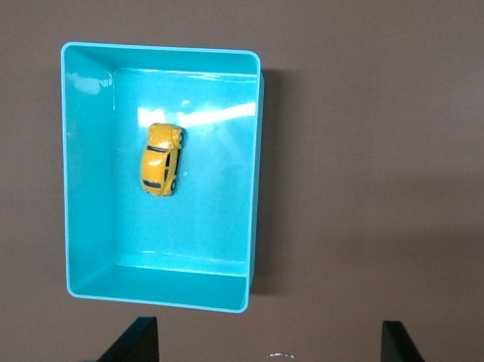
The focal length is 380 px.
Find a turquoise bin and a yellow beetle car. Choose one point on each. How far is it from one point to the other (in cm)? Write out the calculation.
Turquoise bin: pixel (254, 169), depth ≈ 47.1 cm
Yellow beetle car: pixel (161, 160), depth ≈ 52.6 cm
Difference across the image ≈ 13.6 cm
Depth difference = 52.6 - 47.1 = 5.5 cm
Straight-line distance = √(difference across the image² + depth difference²) = √(13.6² + 5.5²) = 14.7 cm
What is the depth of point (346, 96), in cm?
53.3
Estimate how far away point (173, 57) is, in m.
0.474
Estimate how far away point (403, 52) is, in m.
0.520
